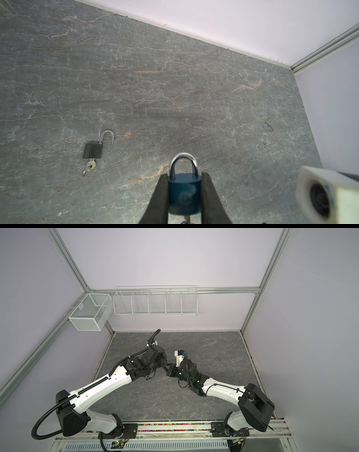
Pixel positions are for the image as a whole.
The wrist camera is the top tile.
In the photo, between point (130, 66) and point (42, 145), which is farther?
point (130, 66)

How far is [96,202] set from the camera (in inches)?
9.89

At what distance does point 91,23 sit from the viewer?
37.5 cm

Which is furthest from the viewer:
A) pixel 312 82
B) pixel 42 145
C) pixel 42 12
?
pixel 312 82

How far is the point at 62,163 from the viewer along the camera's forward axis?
0.255m

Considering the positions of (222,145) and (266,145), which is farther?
(266,145)

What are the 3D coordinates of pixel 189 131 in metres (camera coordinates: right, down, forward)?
(0.022, 0.057, 0.356)

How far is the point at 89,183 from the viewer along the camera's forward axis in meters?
0.258

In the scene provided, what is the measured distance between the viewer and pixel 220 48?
508 millimetres

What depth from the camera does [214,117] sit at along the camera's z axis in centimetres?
39.5

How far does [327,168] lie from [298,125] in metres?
0.166

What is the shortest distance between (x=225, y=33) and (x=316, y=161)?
564 millimetres

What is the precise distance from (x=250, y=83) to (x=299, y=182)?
458 millimetres

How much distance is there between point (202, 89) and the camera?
0.415 m

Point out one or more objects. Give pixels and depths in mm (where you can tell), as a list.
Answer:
- key ring [85,172]
- black padlock [92,150]: 265 mm
- blue padlock [184,195]: 73 mm
- worktop [194,87]: 409 mm

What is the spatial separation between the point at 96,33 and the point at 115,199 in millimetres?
413

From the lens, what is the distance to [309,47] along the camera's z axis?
21.74 inches

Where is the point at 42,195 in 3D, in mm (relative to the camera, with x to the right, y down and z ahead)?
(-257, 148, 233)
